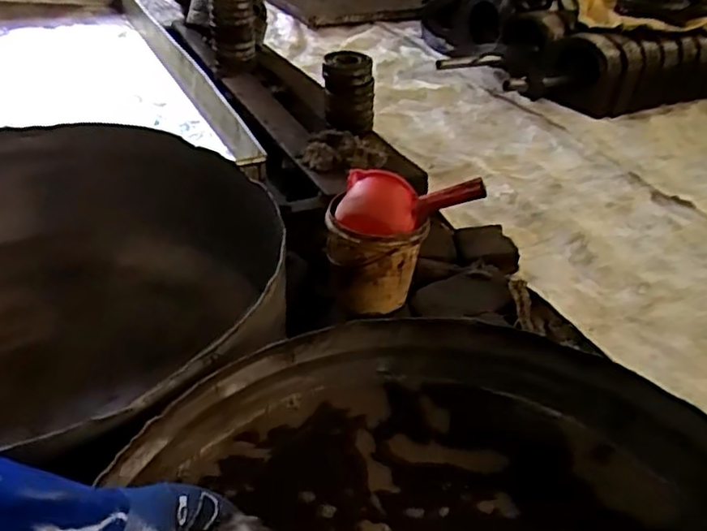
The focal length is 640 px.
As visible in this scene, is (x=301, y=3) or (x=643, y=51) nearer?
(x=643, y=51)

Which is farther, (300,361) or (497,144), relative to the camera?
(497,144)

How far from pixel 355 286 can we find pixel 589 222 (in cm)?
70.3

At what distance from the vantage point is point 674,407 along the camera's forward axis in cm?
57.9

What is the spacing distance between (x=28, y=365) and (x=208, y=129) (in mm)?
746

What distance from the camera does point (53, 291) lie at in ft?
3.166

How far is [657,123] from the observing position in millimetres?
1985

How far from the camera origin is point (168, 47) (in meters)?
1.733

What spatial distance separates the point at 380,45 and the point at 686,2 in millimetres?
1037

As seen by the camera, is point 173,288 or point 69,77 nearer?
point 173,288

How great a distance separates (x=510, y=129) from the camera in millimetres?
1897

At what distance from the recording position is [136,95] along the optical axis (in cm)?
171.5

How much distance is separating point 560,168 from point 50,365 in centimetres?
134.3

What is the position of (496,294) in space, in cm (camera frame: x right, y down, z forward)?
(27.7, 5.6, 123.3)

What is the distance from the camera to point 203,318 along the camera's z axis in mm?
942

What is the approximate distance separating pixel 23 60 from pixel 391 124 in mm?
1109

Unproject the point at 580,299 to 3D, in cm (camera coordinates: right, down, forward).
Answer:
(45.9, 6.8, 128.5)

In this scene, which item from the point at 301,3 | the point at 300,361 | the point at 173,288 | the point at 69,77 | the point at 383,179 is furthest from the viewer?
the point at 301,3

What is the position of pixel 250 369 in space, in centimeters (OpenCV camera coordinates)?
(-9.8, 9.9, 60.4)

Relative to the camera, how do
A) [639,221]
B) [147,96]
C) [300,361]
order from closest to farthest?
1. [300,361]
2. [639,221]
3. [147,96]

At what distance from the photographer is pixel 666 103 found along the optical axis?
7.074ft

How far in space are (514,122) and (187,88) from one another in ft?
3.131

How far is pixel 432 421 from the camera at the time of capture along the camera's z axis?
637 millimetres
